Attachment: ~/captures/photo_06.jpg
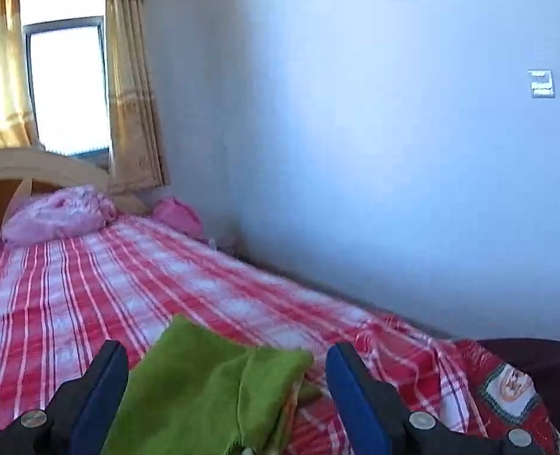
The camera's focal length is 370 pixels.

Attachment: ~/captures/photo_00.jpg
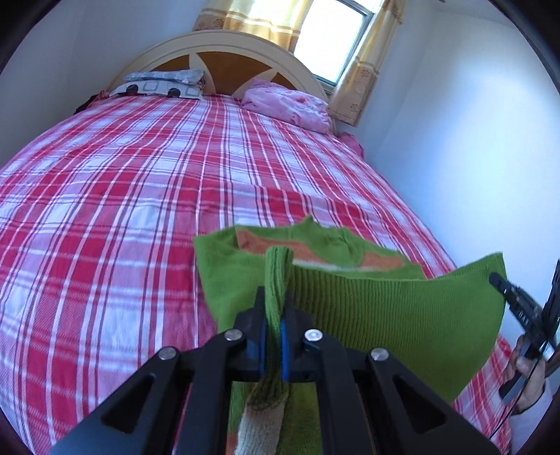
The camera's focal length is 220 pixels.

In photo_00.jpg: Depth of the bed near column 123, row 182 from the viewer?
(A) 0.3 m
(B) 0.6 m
(A) 0.3 m
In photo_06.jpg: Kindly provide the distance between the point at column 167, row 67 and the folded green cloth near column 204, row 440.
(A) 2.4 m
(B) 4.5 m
(A) 2.4 m
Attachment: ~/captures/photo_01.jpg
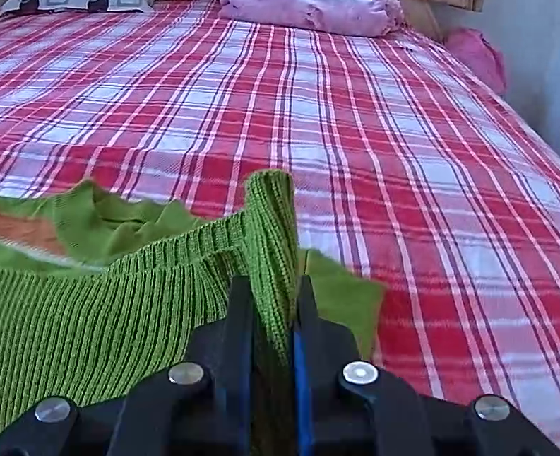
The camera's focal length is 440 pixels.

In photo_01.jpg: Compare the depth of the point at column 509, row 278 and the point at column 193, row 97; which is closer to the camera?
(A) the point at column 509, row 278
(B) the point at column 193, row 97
(A) the point at column 509, row 278
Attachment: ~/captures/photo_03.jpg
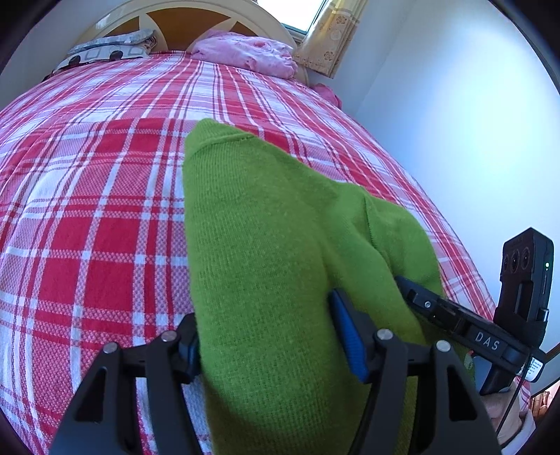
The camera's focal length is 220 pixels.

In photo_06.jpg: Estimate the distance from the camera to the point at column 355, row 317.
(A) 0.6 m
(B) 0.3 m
(A) 0.6 m
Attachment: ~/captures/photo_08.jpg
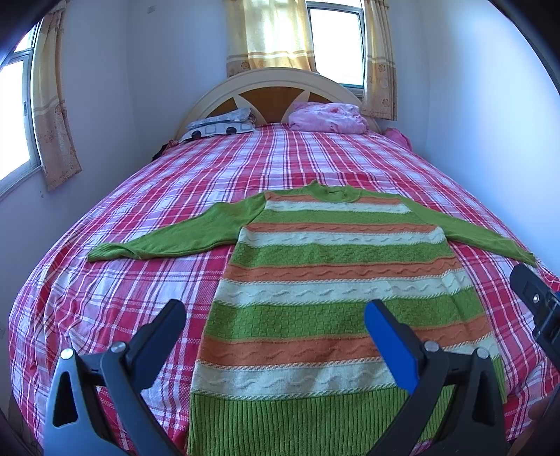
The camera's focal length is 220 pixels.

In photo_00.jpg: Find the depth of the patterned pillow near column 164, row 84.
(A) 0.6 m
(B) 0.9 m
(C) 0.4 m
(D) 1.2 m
(B) 0.9 m
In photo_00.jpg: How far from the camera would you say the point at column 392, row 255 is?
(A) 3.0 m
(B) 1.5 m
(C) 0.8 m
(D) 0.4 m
(D) 0.4 m
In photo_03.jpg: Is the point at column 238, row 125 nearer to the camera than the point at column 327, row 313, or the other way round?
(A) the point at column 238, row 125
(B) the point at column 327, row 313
(B) the point at column 327, row 313
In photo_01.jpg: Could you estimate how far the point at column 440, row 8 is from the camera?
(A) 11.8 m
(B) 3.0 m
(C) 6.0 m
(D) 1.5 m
(D) 1.5 m
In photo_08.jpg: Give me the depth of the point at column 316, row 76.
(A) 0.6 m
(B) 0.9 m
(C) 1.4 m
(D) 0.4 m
(C) 1.4 m
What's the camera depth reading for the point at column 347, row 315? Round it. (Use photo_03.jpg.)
0.1 m
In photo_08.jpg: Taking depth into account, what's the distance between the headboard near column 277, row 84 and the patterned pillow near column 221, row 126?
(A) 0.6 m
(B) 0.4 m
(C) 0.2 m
(A) 0.6 m
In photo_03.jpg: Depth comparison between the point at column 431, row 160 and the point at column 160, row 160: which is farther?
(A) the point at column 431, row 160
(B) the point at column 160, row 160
(A) the point at column 431, row 160
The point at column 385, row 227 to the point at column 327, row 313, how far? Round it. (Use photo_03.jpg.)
0.1 m
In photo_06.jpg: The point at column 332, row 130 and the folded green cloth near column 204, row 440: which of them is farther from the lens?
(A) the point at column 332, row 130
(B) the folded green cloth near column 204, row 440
(A) the point at column 332, row 130
